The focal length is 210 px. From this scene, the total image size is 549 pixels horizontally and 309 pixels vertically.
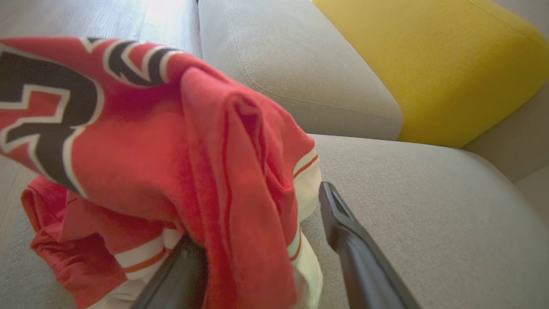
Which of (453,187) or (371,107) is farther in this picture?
(371,107)

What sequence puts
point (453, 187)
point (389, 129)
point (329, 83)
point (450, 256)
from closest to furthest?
point (450, 256)
point (453, 187)
point (329, 83)
point (389, 129)

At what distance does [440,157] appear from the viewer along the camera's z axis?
0.47 metres

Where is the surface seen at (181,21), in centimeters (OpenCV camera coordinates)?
(-57.8, -93.6, 128.6)

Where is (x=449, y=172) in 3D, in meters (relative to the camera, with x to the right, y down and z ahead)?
(0.355, -0.001, 0.425)

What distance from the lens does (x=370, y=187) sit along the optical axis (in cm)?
31.2

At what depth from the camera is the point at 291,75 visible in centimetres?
47.6

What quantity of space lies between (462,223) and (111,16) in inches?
65.20

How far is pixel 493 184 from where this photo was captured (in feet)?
1.50

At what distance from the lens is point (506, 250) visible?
12.73 inches

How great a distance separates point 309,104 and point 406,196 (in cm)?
28.1

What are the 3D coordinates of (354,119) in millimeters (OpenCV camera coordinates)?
(206, -138, 551)

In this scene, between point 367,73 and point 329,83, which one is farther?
point 367,73

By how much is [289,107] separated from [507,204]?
0.50m

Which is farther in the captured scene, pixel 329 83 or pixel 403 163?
pixel 329 83

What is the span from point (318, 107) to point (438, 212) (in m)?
0.31

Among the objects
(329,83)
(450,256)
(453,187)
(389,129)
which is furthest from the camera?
(389,129)

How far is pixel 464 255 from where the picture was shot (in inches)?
11.18

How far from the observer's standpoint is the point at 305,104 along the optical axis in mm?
482

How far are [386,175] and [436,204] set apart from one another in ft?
0.30

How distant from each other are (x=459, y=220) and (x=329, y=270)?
0.27 metres

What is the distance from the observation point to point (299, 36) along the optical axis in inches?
25.14

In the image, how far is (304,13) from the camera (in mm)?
838
